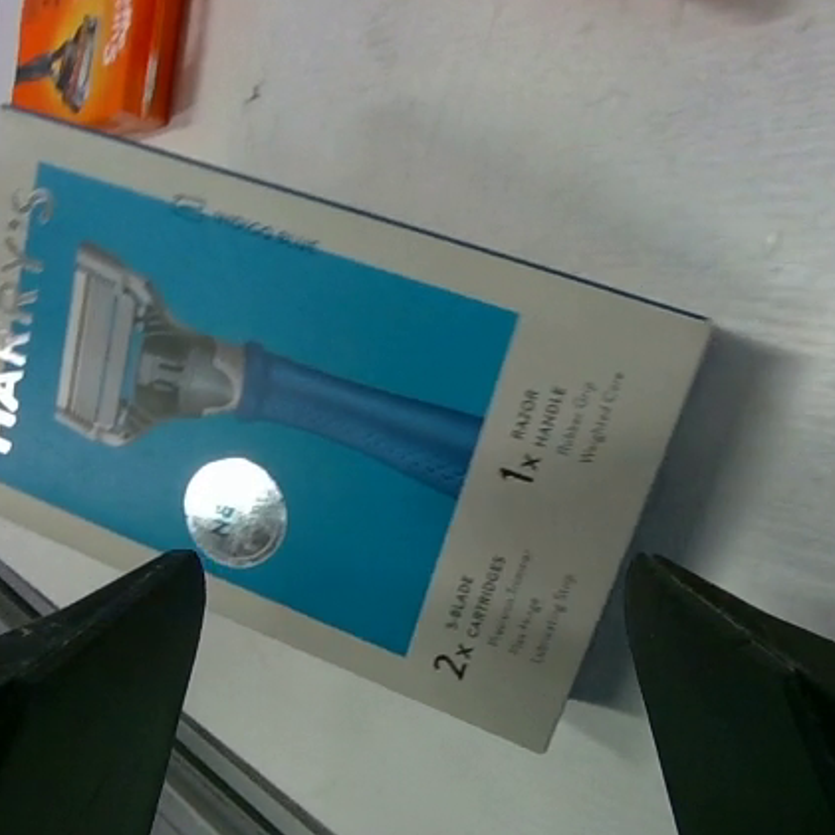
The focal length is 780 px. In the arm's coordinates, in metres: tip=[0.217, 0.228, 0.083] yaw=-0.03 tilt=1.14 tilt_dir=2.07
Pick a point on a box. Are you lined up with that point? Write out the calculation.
Box: pixel (399, 427)
Where the gripper would land if it went straight down: (550, 546)
Offset right in the picture ≈ -0.028 m
Offset up in the picture ≈ 0.027 m
Picture right, in the arm's axes = (cos(yaw), sin(yaw)) = (cos(-0.03), sin(-0.03)) = (1.000, -0.030)
Picture up, in the arm's axes = (-sin(yaw), cos(yaw)) = (0.030, 1.000)
Move = offset right · picture right + offset up · picture up = -0.028 · (1.000, -0.030) + 0.027 · (0.030, 1.000) = (-0.027, 0.028) m
Goal = tip + move = (0.217, 0.228) + (-0.027, 0.028) = (0.190, 0.256) m
Distance to move = √((-0.027)² + 0.028²) = 0.039 m
Lined up (within 0.02 m)? 0.039 ≥ 0.02, so no
